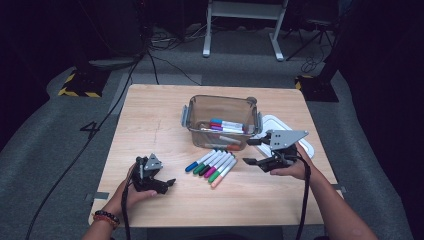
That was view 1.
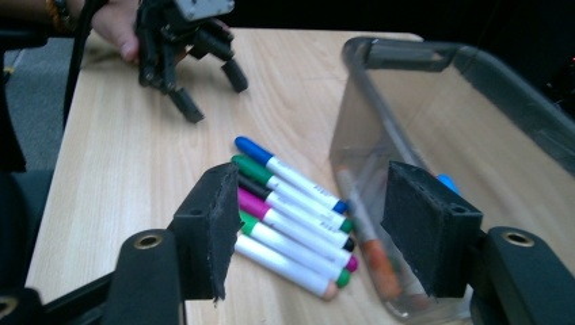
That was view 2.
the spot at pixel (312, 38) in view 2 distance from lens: 0.519 metres
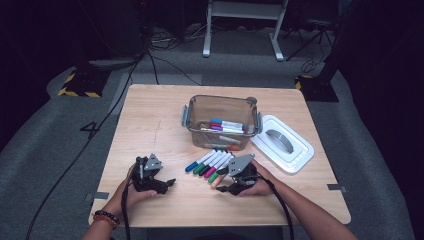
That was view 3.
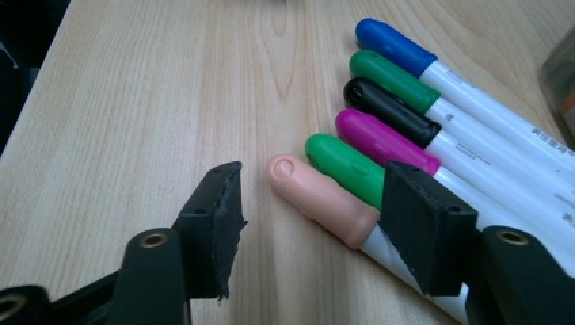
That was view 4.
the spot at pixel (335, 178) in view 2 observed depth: 0.313 metres
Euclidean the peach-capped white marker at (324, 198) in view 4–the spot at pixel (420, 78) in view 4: 0.087 metres
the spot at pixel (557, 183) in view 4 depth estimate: 0.121 metres
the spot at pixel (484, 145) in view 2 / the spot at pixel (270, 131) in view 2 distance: 0.227 metres
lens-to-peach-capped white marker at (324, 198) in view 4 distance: 0.111 metres
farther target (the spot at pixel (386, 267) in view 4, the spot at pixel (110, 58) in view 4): The spot at pixel (110, 58) in view 4
